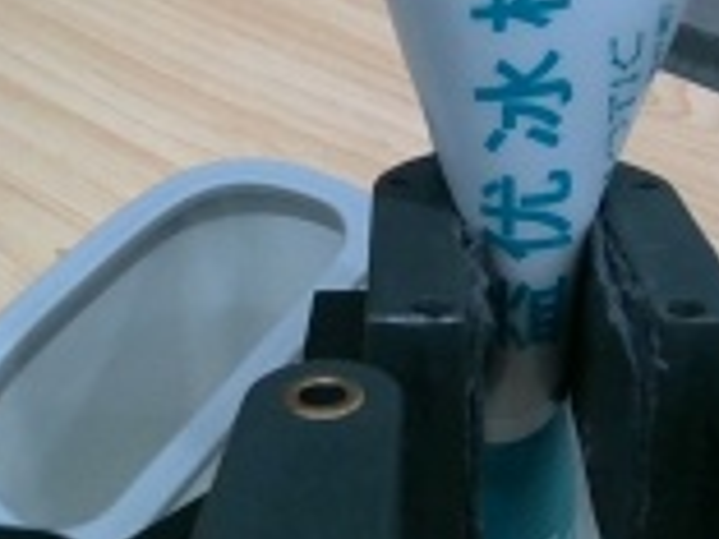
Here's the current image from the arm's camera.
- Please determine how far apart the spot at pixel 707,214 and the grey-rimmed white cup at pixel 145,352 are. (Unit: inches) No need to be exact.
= 8
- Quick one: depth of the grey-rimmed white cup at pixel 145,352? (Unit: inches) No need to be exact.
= 7
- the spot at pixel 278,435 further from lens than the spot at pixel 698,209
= Nope
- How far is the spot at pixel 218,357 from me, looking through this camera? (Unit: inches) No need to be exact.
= 8
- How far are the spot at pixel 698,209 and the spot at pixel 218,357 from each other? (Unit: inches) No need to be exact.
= 7
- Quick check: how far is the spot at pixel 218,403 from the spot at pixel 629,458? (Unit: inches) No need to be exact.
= 3
